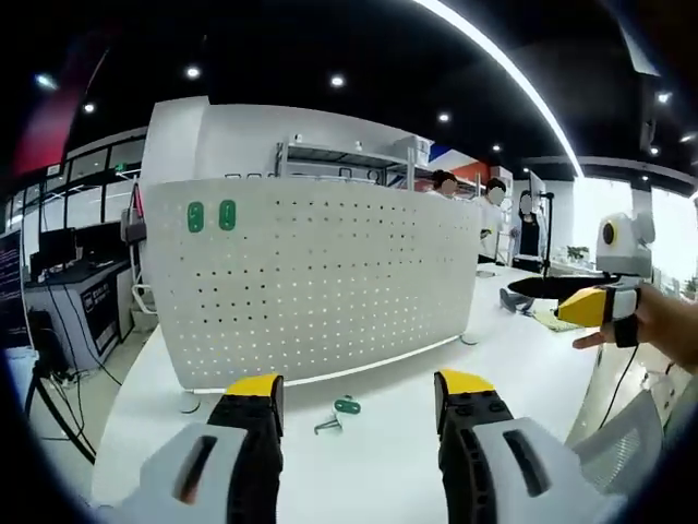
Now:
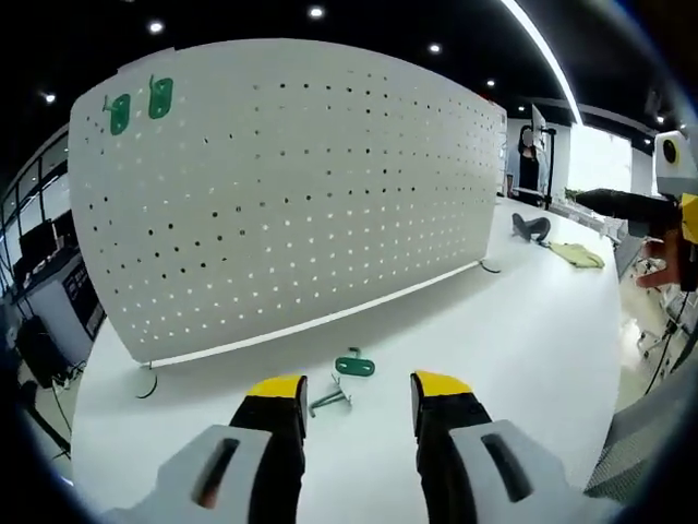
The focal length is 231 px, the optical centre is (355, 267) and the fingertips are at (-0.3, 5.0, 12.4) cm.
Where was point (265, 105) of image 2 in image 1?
[282, 217]
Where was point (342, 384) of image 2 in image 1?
[338, 417]
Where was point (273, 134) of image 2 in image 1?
[287, 237]
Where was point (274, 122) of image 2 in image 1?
[288, 230]
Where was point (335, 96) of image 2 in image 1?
[331, 209]
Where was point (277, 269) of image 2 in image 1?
[287, 331]
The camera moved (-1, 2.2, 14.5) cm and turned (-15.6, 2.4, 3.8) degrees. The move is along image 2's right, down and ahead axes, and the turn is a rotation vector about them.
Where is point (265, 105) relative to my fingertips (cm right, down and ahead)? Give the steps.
Same point in image 1: (282, 217)
Lens distortion: too large to triangulate
Estimated depth ≈ 17.6 cm
Right of the camera ≈ -9.0 cm
Down from the camera ≈ -16.2 cm
Offset = (right, down, depth) - fingertips = (-9.0, -16.2, 17.6) - (-0.3, 5.0, 12.4) = (-8.7, -21.2, 5.2) cm
Between the fingers? no
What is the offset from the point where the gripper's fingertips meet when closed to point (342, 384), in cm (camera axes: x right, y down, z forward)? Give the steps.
Same point in image 1: (338, 417)
Lens distortion: too large to triangulate
Estimated depth ≈ 23.1 cm
Right of the camera ≈ -1.4 cm
Down from the camera ≈ 13.0 cm
Offset = (right, down, depth) - fingertips = (-1.4, 13.0, 23.1) - (-0.3, 5.0, 12.4) = (-1.1, 8.0, 10.7) cm
Between the fingers? no
